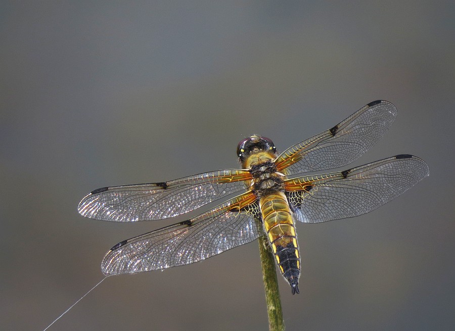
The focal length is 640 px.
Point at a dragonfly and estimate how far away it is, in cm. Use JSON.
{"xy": [257, 196], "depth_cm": 13.3}
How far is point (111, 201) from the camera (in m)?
0.134
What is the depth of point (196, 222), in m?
0.133
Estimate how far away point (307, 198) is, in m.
0.137
